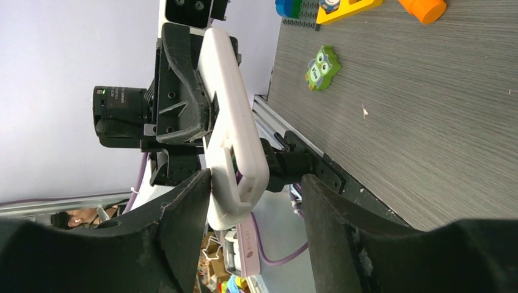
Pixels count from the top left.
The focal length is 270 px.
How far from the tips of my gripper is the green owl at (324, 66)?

Around 13.3in.

